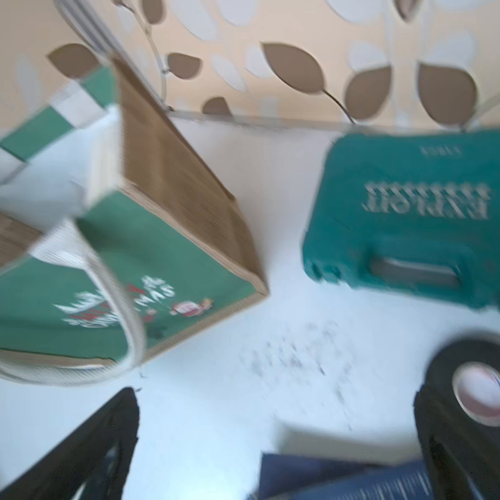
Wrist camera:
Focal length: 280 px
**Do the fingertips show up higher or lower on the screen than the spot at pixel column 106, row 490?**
higher

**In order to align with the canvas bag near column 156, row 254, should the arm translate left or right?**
left

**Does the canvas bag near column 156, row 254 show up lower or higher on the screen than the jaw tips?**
higher

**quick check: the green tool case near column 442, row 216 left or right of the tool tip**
right

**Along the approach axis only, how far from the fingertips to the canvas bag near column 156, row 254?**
15.6 cm

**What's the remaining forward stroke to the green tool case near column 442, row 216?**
20.6 cm

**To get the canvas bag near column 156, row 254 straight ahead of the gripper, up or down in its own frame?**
down

